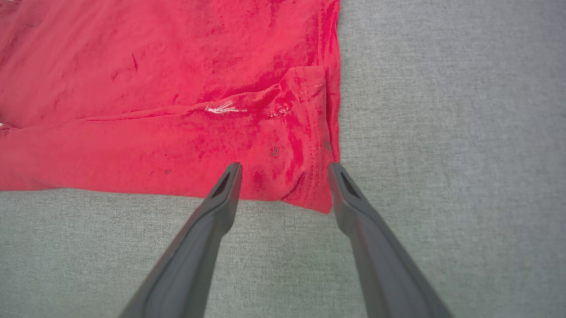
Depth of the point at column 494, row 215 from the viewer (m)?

Depth: 0.128 m.

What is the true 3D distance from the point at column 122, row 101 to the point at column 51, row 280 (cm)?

About 15.3 cm.

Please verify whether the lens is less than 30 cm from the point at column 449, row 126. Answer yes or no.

Yes.

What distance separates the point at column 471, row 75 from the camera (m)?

Somewhere near 0.149 m.

